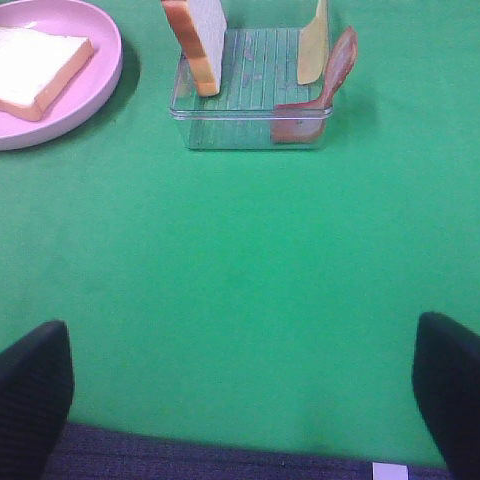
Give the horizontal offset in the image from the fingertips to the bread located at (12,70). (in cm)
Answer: left by 20.3 cm
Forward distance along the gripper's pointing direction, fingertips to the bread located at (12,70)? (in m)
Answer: approximately 0.396 m
